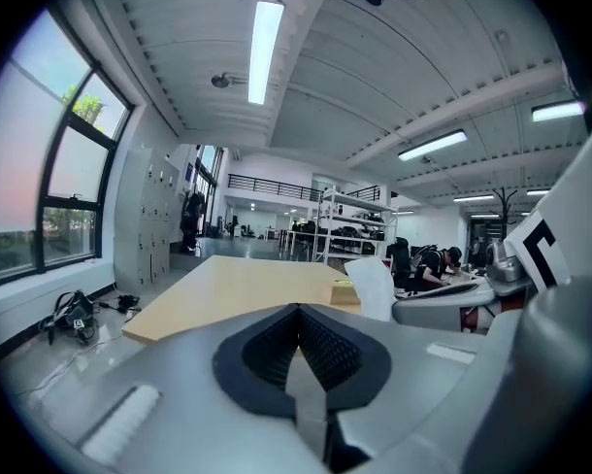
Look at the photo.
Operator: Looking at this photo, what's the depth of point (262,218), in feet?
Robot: 17.3
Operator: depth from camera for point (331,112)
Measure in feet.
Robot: 5.6
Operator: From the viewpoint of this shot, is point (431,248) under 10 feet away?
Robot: Yes
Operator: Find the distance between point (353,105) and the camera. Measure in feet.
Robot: 4.9
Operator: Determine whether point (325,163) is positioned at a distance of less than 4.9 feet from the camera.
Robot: No
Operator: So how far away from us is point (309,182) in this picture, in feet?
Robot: 17.1
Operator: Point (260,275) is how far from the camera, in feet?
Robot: 2.7
